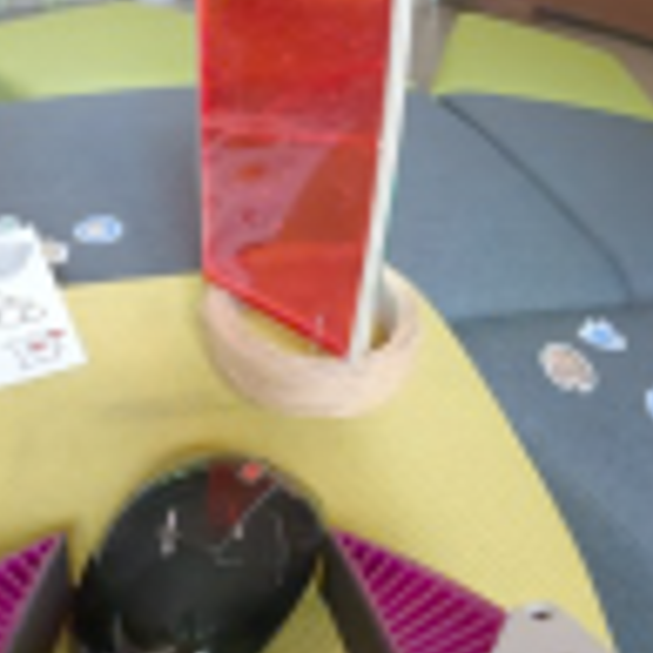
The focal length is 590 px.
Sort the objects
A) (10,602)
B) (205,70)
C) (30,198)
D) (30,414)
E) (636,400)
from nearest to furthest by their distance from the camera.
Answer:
(10,602), (205,70), (30,414), (636,400), (30,198)

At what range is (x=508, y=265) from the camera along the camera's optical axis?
462 millimetres

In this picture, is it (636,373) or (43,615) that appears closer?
(43,615)

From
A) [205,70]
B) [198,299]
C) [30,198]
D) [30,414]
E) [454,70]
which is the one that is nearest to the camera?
[205,70]

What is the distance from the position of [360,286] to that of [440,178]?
390 millimetres

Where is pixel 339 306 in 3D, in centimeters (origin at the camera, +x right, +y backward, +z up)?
(0.6, -22.8, 0.8)

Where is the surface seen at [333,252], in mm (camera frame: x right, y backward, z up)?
(3, -216, 27)

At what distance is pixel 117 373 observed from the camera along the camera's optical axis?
0.25 m

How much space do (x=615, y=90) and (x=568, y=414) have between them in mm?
1017

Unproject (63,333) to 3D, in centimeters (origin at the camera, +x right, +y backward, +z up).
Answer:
(-12.6, -26.6, -0.4)

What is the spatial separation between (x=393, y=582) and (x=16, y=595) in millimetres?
86

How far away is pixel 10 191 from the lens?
45.8 centimetres

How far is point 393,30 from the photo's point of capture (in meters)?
0.16

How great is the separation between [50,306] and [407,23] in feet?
0.73

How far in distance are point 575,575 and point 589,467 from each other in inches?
4.36

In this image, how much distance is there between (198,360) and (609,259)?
1.338 feet

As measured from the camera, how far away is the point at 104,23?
1031mm

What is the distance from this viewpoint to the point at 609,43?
14.466ft

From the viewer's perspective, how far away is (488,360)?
14.30 inches

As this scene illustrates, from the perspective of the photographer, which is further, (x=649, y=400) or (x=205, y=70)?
(x=649, y=400)

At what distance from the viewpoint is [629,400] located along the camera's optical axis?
34.7cm

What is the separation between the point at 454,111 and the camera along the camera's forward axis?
2.490 ft
